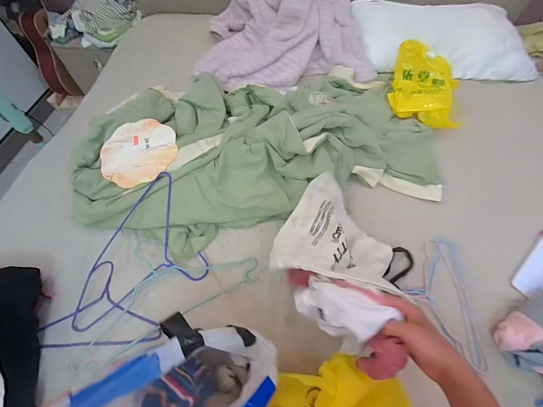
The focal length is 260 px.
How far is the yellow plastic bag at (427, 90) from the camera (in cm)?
85.1
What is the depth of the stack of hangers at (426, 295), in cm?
58.6
